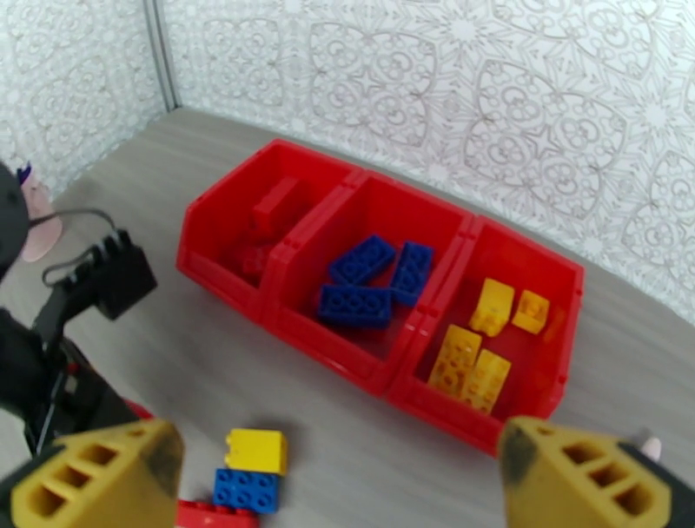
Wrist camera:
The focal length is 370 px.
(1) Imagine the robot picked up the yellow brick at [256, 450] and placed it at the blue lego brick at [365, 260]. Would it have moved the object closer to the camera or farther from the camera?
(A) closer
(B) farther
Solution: (B) farther
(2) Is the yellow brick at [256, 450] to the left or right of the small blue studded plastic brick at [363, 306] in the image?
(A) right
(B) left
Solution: (B) left
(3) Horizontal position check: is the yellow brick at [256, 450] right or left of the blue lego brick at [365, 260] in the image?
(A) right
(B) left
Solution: (B) left
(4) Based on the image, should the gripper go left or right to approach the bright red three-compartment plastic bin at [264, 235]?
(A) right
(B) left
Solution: (B) left
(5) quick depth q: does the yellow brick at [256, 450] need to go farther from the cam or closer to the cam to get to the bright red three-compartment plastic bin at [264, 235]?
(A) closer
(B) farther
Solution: (B) farther
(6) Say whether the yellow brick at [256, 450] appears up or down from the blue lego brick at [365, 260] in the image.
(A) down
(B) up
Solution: (A) down
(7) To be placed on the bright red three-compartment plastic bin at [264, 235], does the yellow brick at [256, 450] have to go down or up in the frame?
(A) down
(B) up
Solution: (B) up
